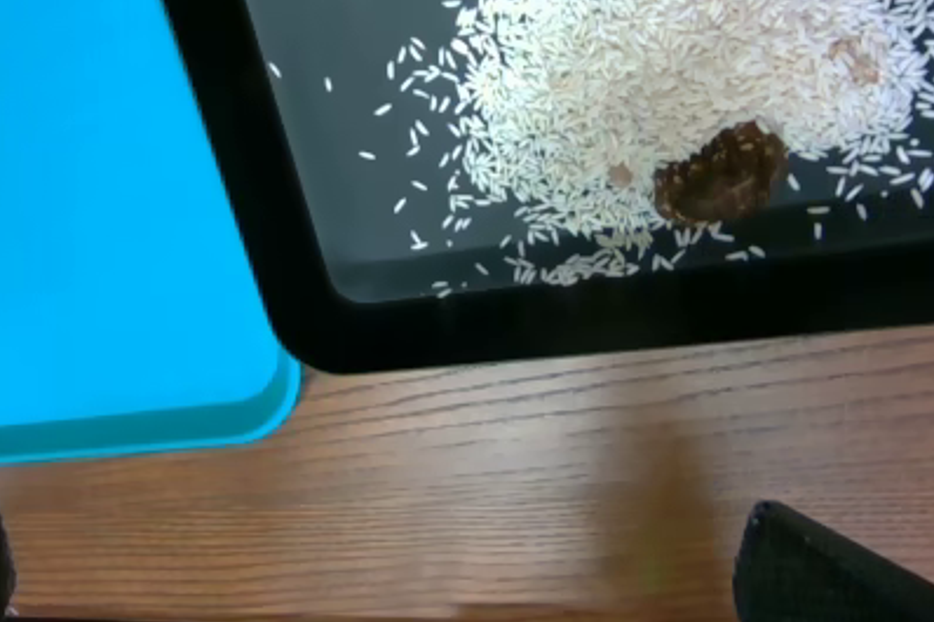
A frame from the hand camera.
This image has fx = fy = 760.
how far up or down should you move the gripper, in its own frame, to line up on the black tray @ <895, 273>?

down 38 millimetres

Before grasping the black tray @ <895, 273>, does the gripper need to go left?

no

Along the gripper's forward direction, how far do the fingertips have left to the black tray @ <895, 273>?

160 millimetres

